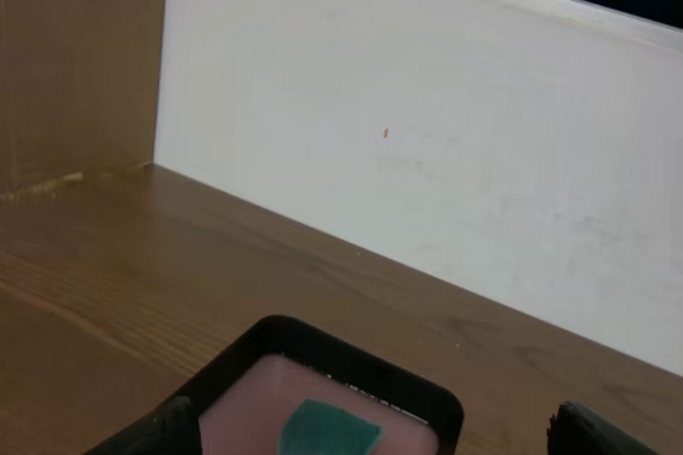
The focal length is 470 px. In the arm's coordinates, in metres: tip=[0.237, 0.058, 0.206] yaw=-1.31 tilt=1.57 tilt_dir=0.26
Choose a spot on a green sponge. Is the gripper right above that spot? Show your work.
Green sponge: at (326, 442)
Where the gripper would land: below the picture
Error right in the picture ≈ 0.020 m
Error up in the picture ≈ 0.159 m
Picture right, in the arm's axes = (cos(yaw), sin(yaw)) = (cos(-1.31), sin(-1.31)) = (0.258, -0.966)
Picture up, in the arm's axes = (-sin(yaw), cos(yaw)) = (0.966, 0.258)
Move = error right · picture right + error up · picture up = 0.020 · (0.258, -0.966) + 0.159 · (0.966, 0.258) = (0.159, 0.022) m
Goal = tip + move = (0.237, 0.058) + (0.159, 0.022) = (0.396, 0.080) m
Distance to move = √(0.159² + 0.022²) = 0.161 m
Lined up (within 0.02 m)? 0.161 ≥ 0.02, so no
